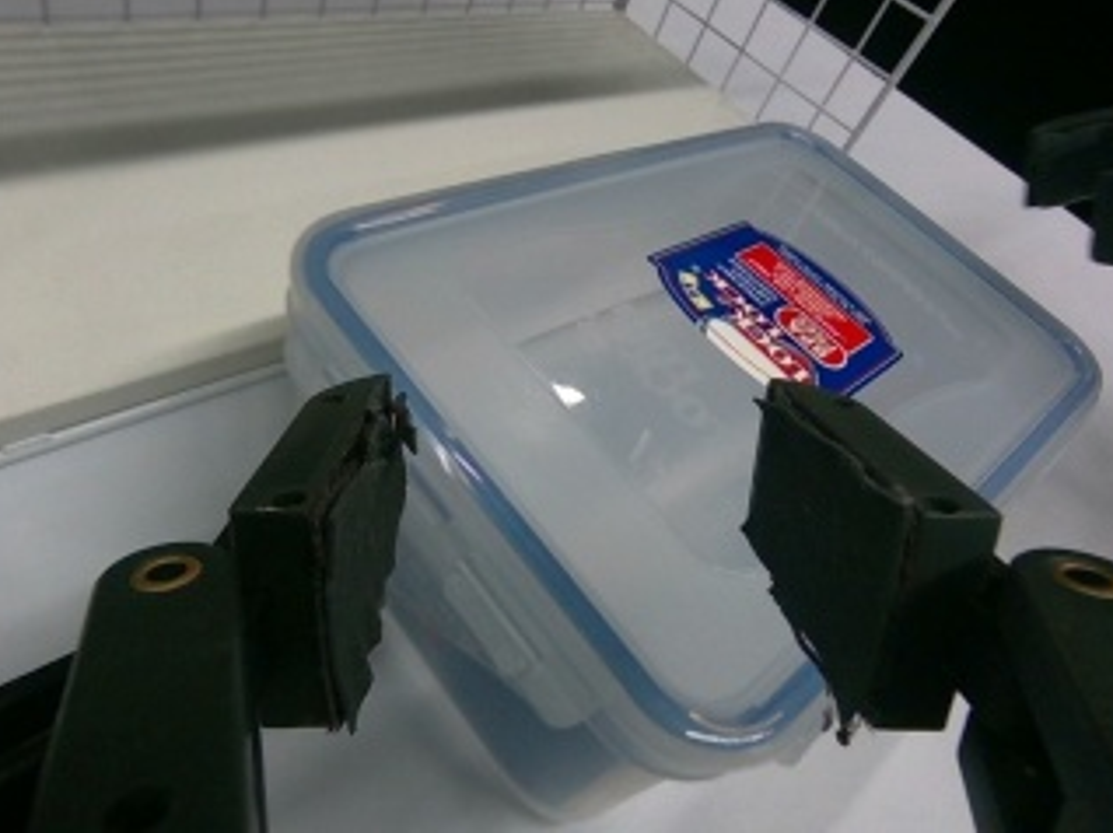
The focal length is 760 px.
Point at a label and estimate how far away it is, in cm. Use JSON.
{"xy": [778, 316], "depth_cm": 17.1}
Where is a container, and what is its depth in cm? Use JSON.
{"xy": [582, 299], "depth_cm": 15.5}
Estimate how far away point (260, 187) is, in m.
0.234
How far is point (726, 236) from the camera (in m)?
0.186
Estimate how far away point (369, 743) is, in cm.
15.7
